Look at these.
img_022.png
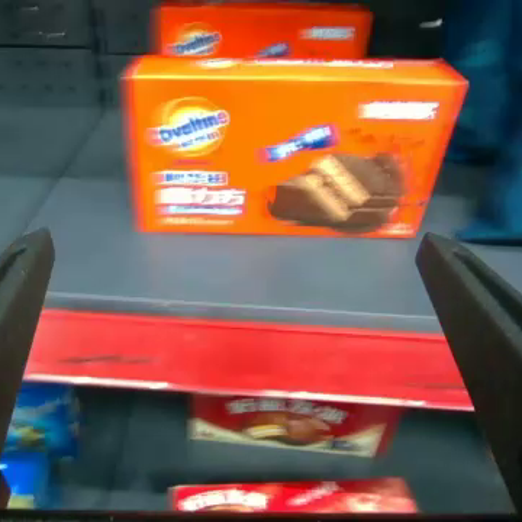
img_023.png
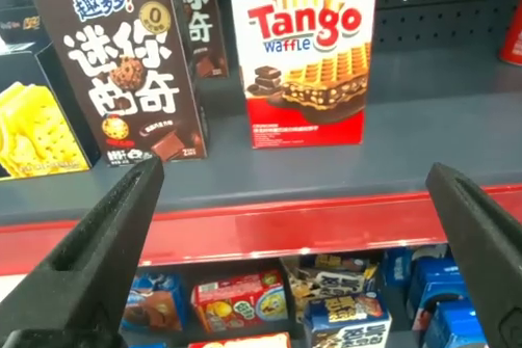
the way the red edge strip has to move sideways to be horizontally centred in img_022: right.
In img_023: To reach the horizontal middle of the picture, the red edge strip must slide left.
